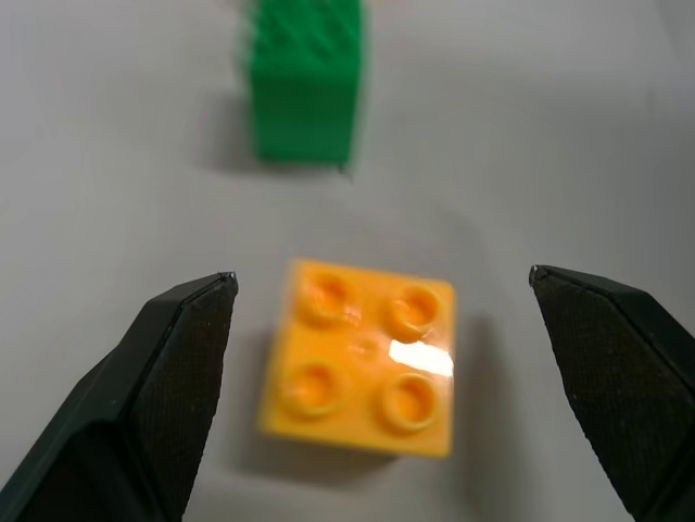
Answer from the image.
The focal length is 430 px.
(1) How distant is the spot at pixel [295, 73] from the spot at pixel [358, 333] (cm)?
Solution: 6.8 centimetres
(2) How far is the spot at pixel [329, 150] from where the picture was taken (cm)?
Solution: 12.9 centimetres
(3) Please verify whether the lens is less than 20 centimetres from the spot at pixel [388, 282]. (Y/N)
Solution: Y
